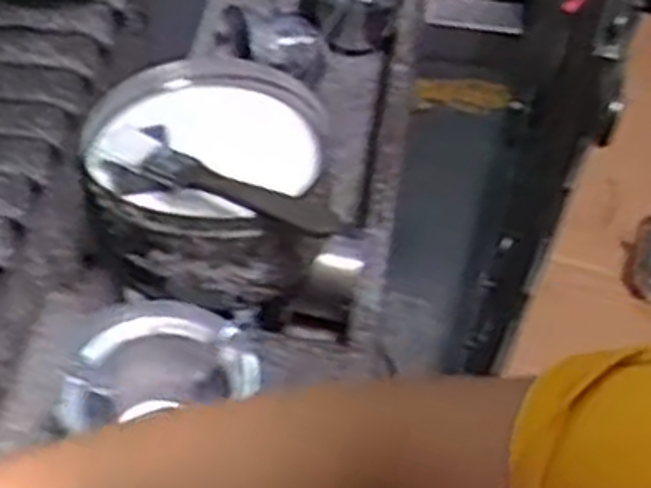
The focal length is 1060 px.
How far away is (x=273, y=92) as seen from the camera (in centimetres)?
70.8

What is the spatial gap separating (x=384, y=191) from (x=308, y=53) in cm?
15.3

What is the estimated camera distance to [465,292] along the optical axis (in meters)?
1.420

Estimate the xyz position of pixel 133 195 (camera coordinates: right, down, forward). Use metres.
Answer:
(-0.117, -0.030, 0.641)

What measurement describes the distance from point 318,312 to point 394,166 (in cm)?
13.3

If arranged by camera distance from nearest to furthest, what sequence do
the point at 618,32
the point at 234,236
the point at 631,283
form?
the point at 618,32
the point at 234,236
the point at 631,283

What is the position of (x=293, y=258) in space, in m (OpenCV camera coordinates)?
(-0.020, 0.008, 0.649)

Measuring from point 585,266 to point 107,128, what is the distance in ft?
2.451

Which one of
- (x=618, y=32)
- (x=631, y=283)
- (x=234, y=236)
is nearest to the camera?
(x=618, y=32)

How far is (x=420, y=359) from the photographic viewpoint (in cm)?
133.2

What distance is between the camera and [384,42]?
957mm

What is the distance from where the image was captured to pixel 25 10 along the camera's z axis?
67.0cm

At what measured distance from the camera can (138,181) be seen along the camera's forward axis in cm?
63.9

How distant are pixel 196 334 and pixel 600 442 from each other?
305 millimetres

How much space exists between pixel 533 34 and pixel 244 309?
1.559 feet

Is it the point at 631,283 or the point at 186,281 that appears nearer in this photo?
the point at 186,281

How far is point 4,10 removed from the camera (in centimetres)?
67.0

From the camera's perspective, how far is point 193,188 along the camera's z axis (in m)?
0.630

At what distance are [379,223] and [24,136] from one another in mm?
266

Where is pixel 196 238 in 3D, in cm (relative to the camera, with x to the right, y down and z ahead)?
(-7.5, -0.3, 62.0)

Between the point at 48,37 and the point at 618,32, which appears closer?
the point at 618,32

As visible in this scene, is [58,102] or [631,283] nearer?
[58,102]

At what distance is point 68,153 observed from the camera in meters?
0.643
